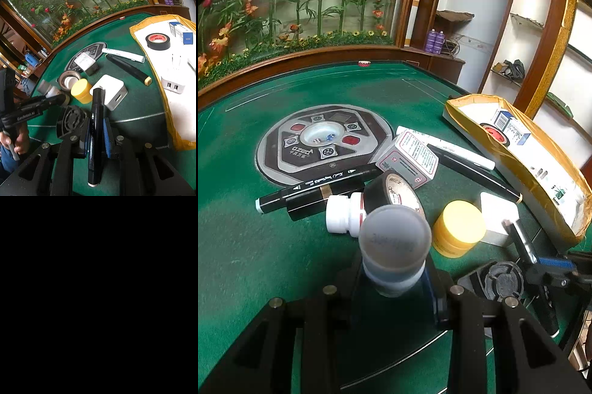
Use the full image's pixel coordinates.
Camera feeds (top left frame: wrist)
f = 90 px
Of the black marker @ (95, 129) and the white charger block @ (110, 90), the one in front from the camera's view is the black marker.
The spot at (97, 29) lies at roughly 19.7 inches from the camera.
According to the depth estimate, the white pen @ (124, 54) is 7.4 inches from the camera.
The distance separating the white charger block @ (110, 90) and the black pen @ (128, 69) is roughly 2.4 inches.
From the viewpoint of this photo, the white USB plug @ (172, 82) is 3.4 inches away.
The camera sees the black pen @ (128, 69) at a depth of 6.3 inches.
